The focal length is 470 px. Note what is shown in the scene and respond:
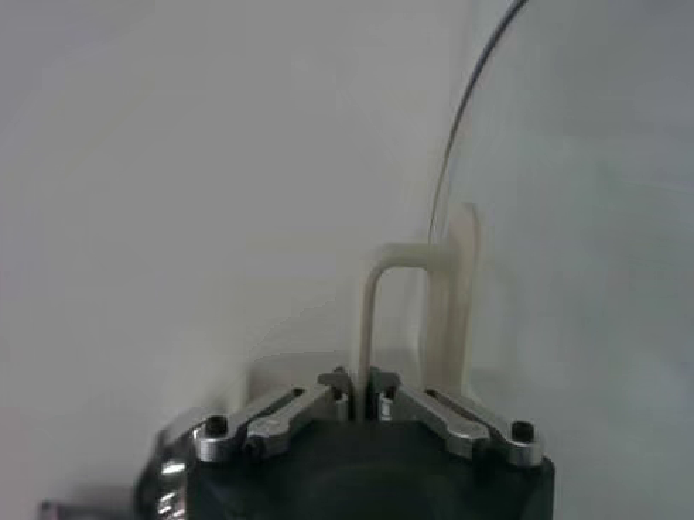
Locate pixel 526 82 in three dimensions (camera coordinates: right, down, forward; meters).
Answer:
(0.144, -0.142, 0.375)

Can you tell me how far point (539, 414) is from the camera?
304 millimetres

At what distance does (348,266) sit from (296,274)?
61 mm

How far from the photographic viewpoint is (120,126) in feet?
1.509

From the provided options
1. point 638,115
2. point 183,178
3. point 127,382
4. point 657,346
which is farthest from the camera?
point 127,382

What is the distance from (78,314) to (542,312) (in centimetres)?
49.8

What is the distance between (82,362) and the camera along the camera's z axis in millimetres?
560

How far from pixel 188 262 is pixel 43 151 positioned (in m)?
0.181

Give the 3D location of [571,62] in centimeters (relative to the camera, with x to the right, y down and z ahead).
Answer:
(15.3, -13.4, 31.7)

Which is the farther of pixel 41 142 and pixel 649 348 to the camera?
pixel 41 142

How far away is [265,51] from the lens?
44.4 cm

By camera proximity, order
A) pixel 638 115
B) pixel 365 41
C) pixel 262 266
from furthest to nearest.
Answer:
pixel 262 266 > pixel 365 41 > pixel 638 115

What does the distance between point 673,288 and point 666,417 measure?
58 millimetres

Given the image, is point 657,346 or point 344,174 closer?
point 657,346

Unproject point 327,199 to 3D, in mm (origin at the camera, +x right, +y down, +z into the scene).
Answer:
(-22, -65, 506)

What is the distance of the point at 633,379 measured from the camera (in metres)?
0.231

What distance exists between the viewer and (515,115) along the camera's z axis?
38.8 centimetres

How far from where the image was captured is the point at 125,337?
0.552 m

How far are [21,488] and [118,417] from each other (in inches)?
6.98

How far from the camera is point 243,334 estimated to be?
563 mm

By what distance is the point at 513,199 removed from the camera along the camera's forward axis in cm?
37.4

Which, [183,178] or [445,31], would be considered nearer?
[445,31]

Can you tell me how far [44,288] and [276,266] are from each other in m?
0.264
